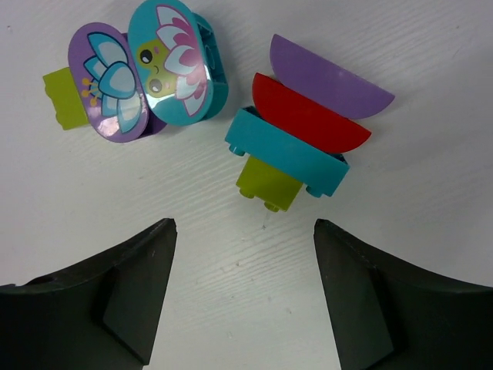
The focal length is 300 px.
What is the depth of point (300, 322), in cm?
21.8
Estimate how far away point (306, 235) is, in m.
0.198
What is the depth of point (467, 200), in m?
0.173
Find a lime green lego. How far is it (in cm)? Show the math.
Position in the image: (60, 88)
Opposite edges: (54, 71), (75, 127)
Span in pixels = sqrt((75 - 54)^2 + (127 - 71)^2) = 60 px
Physical span ≈ 3.1 cm
Depth = focal length * physical span / span in pixels = 300 * 3.1 / 60 = 15.5 cm
